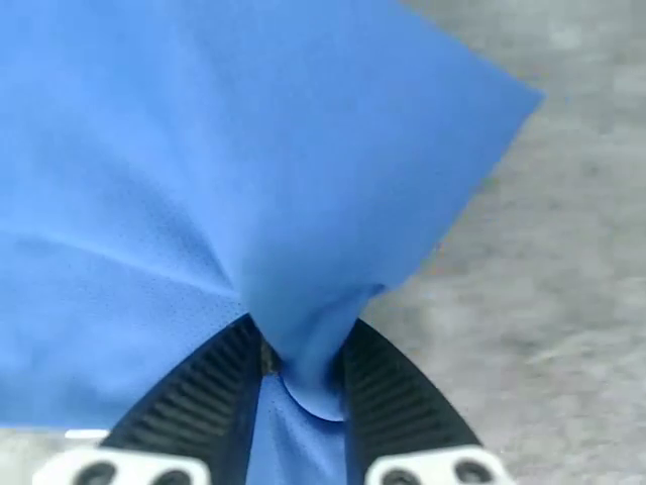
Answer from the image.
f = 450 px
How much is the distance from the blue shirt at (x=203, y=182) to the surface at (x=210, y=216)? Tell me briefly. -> Straight line: 0.4 in.
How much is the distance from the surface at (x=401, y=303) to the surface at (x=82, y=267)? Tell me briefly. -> Straight line: 3.7 in.
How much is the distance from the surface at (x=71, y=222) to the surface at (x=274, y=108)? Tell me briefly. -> Straight line: 2.5 in.
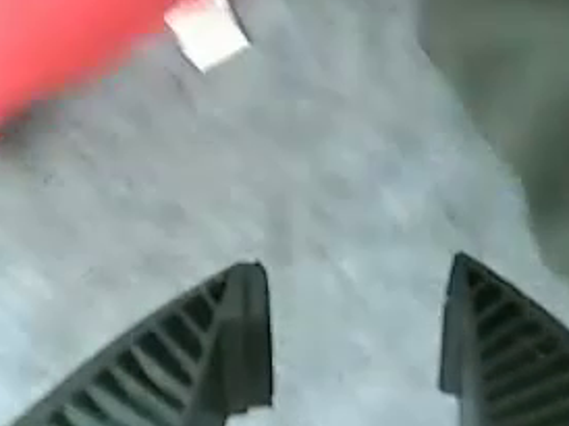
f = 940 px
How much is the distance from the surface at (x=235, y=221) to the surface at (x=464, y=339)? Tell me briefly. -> Straight line: 4.6 in.
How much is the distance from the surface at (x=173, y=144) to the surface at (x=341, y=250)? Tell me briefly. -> Straight line: 1.9 in.
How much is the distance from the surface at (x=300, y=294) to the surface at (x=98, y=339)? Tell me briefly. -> Straight line: 2.0 in.
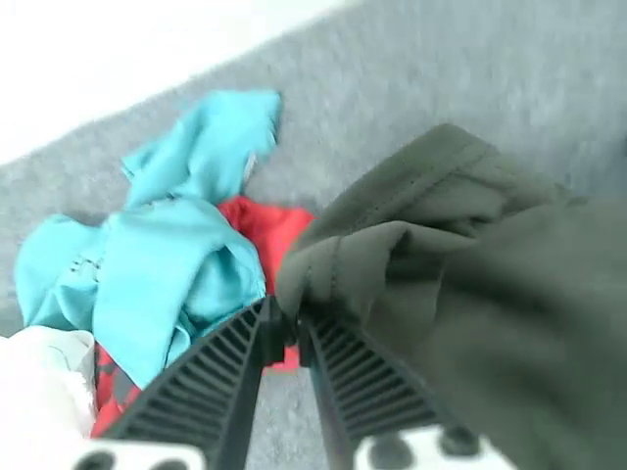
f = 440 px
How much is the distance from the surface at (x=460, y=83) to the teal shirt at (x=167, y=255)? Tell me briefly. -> Straight line: 10.4 in.
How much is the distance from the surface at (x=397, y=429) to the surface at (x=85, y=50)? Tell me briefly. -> Straight line: 15.0 in.
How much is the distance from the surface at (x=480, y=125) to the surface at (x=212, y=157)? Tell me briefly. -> Straight line: 8.3 in.
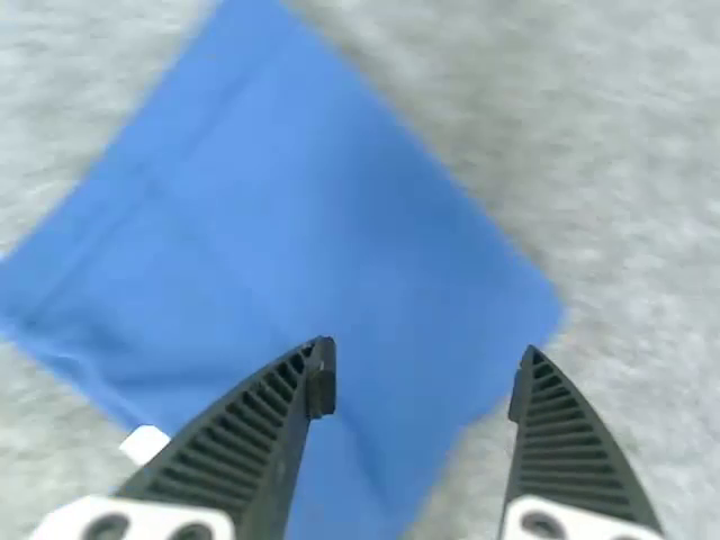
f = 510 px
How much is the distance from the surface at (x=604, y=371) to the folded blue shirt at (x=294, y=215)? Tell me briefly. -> Straight line: 5.5 in.
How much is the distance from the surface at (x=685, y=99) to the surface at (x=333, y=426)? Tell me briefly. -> Straight line: 7.6 in.
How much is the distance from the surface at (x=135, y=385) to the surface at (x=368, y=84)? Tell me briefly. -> Straight line: 5.8 in.
